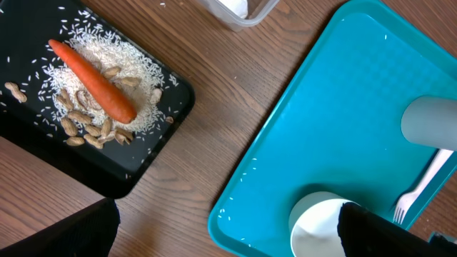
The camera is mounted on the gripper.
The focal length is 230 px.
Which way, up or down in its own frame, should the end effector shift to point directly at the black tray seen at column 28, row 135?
Down.
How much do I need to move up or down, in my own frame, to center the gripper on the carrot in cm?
Up 0.3 centimeters.
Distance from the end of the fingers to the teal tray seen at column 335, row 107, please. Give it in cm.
29.6 centimeters.
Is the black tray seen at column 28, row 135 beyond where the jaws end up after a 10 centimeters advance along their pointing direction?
Yes.
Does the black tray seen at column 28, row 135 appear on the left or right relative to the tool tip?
Left.
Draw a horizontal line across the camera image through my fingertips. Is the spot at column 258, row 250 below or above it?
Below.
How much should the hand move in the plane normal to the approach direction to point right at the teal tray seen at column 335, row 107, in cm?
Right 15.5 centimeters, then down 4.8 centimeters.
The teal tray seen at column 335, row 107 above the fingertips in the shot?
Yes.
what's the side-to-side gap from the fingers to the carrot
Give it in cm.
Left 16.4 centimeters.
